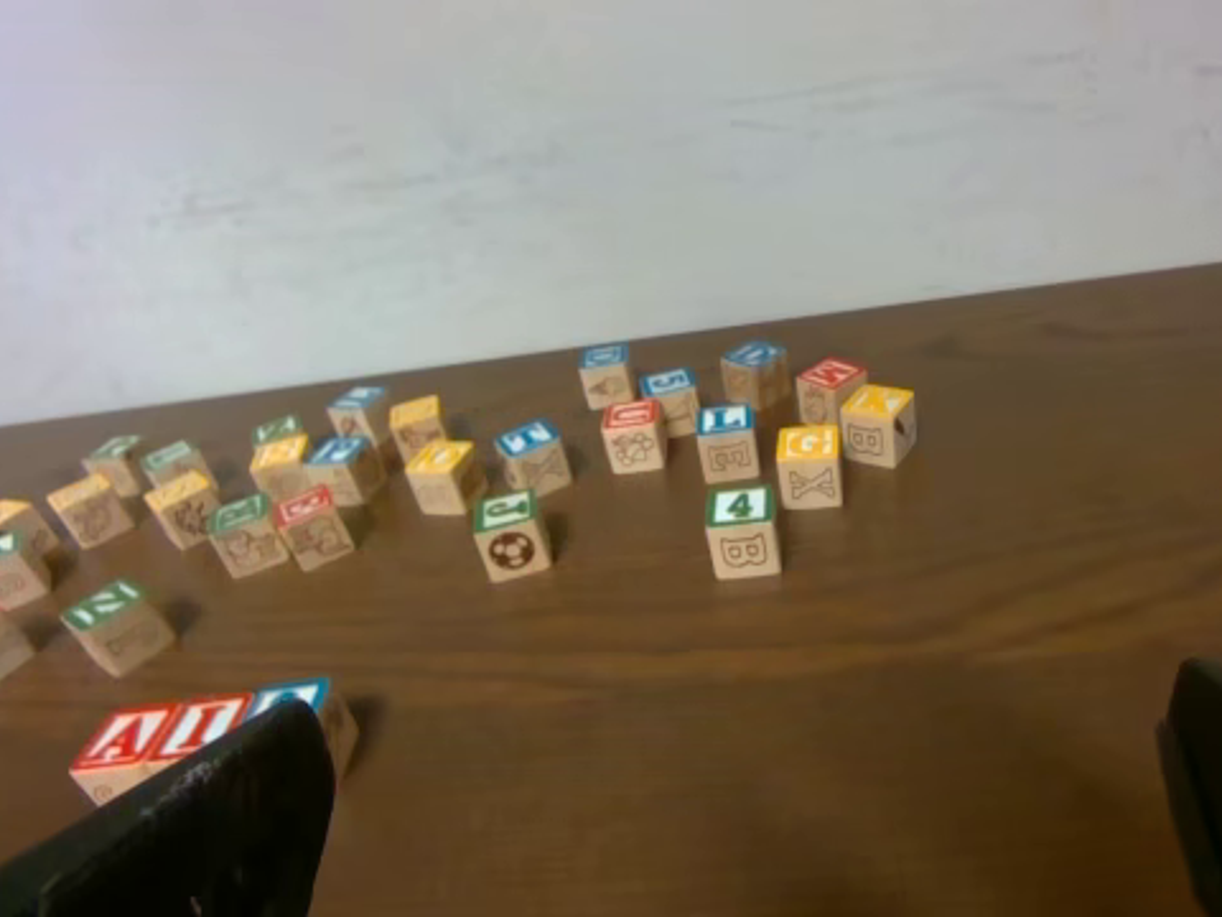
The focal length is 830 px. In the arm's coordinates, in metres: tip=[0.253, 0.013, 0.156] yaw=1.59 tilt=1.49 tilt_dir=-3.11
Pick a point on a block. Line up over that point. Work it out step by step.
Block: at (128, 742)
Going straight down, the gripper lands: below the picture
Gap right in the picture ≈ -0.243 m
Gap up in the picture ≈ 0.146 m
Picture right, in the arm's axes = (cos(yaw), sin(yaw)) = (cos(1.59), sin(1.59)) = (-0.019, 1.000)
Picture up, in the arm's axes = (-sin(yaw), cos(yaw)) = (-1.000, -0.019)
Move = gap right · picture right + gap up · picture up = -0.243 · (-0.019, 1.000) + 0.146 · (-1.000, -0.019) = (-0.141, -0.246) m
Target = tip + move = (0.253, 0.013) + (-0.141, -0.246) = (0.112, -0.233) m
Distance to move = √((-0.141)² + (-0.246)²) = 0.284 m
Lined up already (within 0.02 m)? 0.284 ≥ 0.02, so no
